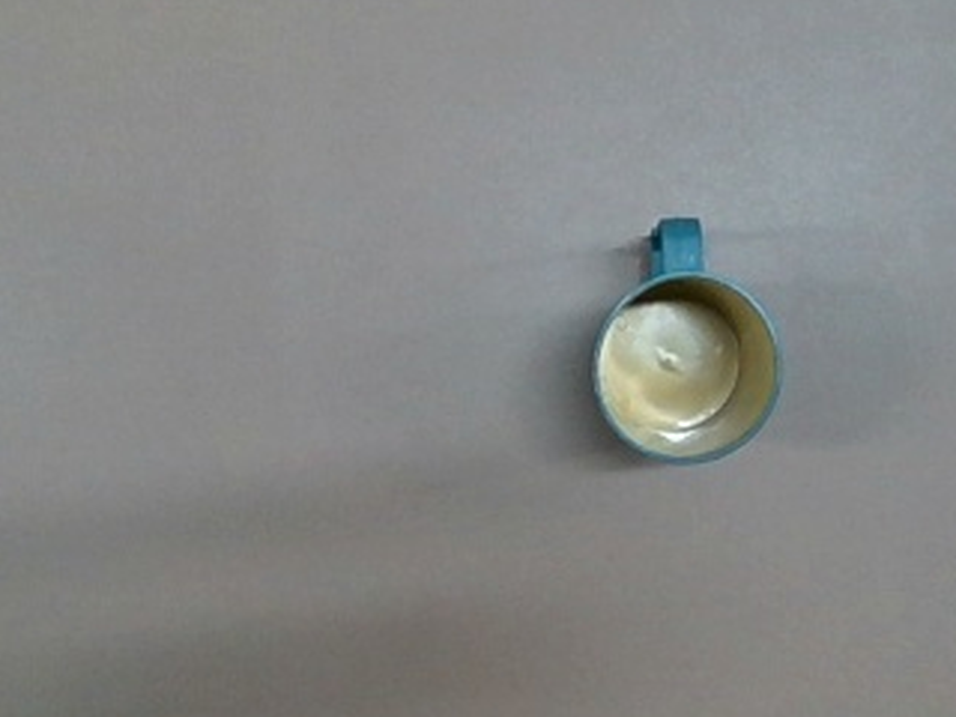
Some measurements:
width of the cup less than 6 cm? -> No
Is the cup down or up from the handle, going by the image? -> Down
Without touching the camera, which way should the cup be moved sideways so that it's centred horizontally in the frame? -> Left
